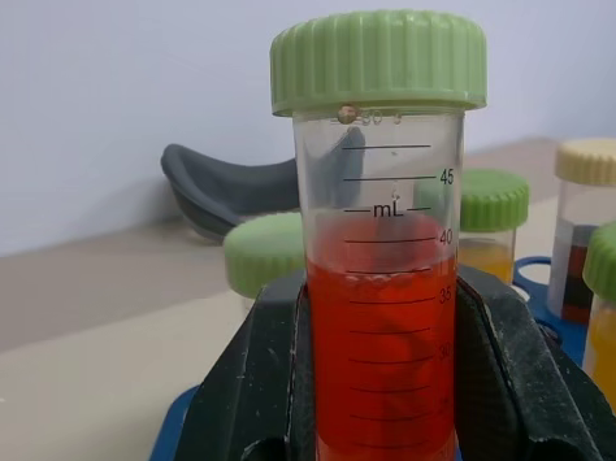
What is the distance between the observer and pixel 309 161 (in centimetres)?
7.5

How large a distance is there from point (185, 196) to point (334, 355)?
37.2 centimetres

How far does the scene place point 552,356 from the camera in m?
0.06

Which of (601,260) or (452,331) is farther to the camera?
(601,260)

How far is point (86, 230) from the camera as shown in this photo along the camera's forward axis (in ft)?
1.64

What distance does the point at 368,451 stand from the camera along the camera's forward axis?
80 mm

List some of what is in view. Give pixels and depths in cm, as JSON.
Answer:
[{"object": "red test tube", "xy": [384, 353], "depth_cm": 7.4}]

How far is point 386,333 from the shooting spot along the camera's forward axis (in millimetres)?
74

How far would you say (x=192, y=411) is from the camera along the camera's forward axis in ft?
0.20

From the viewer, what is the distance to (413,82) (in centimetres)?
6.5

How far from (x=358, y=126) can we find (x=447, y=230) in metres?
0.02

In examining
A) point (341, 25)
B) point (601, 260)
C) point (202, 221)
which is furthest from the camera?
point (202, 221)

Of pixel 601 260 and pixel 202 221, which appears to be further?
pixel 202 221

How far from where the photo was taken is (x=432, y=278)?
0.07m

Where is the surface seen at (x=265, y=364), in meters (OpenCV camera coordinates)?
(-0.005, 0.017, 0.066)

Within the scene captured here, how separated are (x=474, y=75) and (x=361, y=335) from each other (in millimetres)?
40

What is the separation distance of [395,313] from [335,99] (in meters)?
0.03

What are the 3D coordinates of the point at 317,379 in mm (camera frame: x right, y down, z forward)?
(2, 24, 83)
